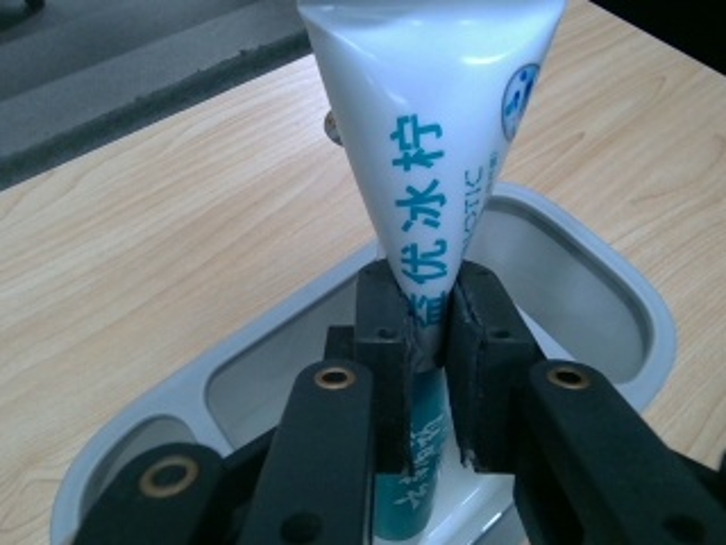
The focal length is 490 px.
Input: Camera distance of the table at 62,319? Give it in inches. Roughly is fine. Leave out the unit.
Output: 10
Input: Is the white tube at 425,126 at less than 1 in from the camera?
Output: no
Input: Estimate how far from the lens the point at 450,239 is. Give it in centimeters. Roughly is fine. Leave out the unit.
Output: 8
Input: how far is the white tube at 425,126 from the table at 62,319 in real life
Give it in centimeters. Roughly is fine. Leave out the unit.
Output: 25
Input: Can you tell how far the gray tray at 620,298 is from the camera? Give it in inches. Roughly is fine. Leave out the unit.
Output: 5
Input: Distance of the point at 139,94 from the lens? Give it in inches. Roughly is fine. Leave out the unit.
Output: 49
